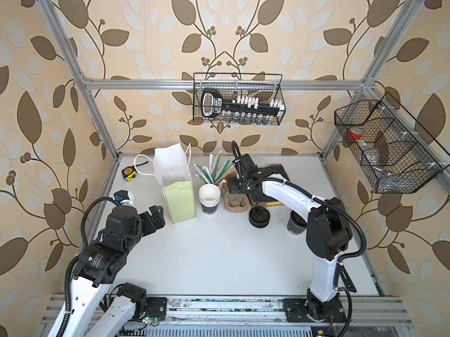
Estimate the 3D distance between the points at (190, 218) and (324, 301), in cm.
56.5
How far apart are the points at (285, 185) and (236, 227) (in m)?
0.40
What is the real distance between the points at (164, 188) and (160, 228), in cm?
17.2
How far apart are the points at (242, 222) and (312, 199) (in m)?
0.46
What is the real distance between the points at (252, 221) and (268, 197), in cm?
30.4
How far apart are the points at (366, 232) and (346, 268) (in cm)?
22.8
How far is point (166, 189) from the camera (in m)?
0.77
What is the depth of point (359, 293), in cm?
78.6
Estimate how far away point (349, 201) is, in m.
1.08
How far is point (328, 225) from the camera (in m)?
0.51
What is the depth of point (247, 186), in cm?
68.9
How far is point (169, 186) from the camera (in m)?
0.78
